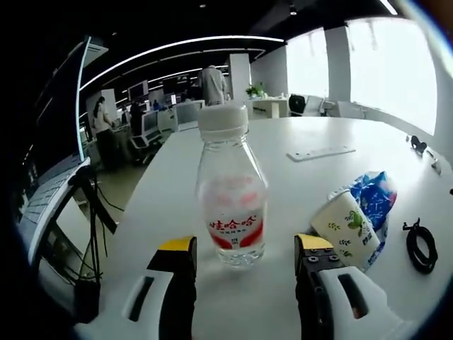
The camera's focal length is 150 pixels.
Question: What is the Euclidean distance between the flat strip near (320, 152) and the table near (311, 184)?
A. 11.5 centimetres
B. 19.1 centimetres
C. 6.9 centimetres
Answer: B.

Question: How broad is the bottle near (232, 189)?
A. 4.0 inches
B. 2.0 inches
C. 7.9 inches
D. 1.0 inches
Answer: B.

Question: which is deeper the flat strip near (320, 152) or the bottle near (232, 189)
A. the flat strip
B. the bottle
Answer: A.

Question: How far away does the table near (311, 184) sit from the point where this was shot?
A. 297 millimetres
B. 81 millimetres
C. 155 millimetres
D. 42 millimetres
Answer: A.

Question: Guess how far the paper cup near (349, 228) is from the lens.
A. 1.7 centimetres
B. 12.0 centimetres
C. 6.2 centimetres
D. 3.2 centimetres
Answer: B.

